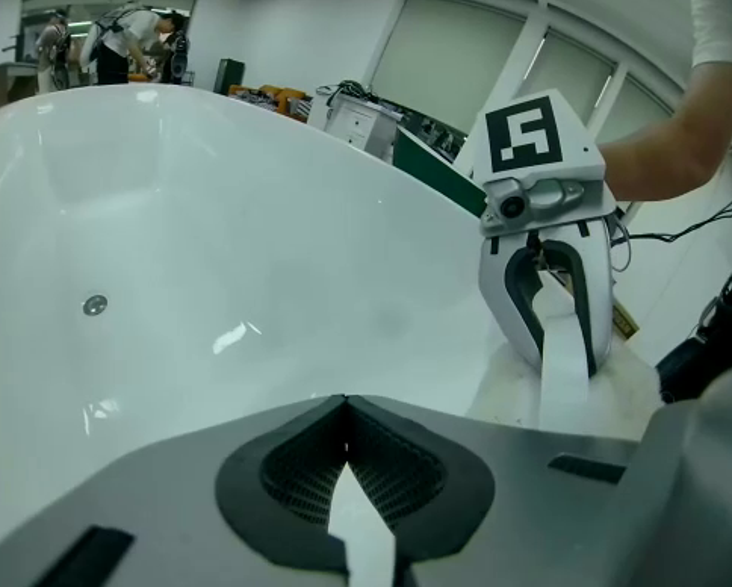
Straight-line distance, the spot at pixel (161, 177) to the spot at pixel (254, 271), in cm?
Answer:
71.6
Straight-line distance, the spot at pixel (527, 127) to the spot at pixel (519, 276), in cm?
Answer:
10.8
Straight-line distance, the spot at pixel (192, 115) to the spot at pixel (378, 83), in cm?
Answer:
279.8
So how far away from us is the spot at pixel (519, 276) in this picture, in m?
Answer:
0.158
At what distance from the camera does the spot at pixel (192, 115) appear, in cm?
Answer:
49.3
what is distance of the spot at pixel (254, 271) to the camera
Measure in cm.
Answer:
49.2
